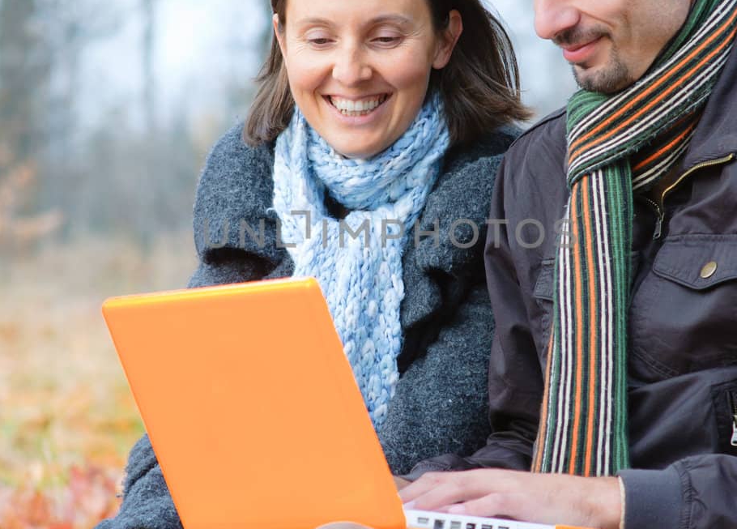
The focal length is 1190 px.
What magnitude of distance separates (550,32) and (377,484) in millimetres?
960

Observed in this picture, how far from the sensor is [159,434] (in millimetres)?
1916

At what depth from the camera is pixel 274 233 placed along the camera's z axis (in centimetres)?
287

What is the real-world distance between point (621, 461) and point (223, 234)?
46.0 inches

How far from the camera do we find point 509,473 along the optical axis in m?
1.96

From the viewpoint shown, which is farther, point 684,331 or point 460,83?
point 460,83

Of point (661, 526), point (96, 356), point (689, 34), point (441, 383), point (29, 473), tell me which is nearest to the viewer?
point (661, 526)

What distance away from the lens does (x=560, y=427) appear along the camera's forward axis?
214cm

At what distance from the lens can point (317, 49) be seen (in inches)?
109

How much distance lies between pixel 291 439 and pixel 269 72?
1.55 meters

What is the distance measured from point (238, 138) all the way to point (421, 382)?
34.1 inches

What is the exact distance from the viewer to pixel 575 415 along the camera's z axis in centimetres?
211

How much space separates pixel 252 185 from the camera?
2.90m

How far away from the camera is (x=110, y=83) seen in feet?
68.0

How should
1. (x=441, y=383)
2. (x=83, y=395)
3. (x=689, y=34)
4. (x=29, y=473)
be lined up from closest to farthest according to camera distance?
(x=689, y=34), (x=441, y=383), (x=29, y=473), (x=83, y=395)

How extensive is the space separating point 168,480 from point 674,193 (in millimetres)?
1033

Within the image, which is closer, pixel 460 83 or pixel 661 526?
pixel 661 526

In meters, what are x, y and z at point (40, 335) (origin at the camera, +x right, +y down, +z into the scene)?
(-2.47, 0.54, 9.06)

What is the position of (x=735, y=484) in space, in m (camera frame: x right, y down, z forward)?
(0.56, 0.34, 1.82)

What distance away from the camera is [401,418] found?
8.43ft

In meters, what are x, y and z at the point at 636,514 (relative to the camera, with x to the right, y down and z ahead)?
(0.41, 0.39, 1.84)

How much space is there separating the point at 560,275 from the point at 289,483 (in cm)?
68
